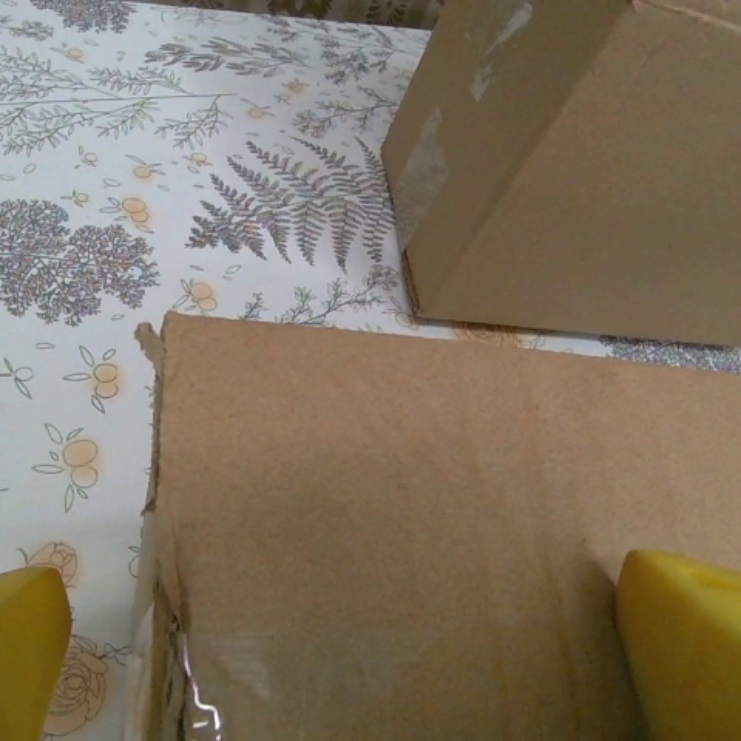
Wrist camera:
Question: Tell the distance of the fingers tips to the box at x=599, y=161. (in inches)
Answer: about 8.2 inches

